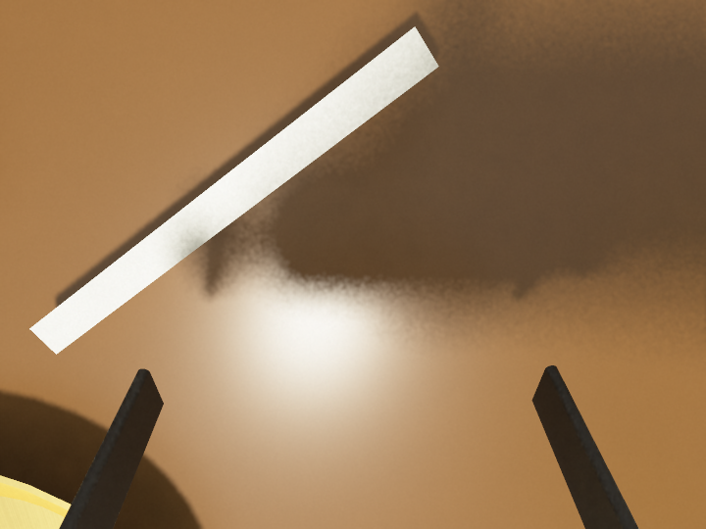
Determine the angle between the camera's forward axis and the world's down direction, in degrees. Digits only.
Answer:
18
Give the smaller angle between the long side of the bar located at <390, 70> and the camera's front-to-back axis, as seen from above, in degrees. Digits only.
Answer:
52
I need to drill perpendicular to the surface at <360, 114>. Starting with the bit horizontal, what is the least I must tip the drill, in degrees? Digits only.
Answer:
90
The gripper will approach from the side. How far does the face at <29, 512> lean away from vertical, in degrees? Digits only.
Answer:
90
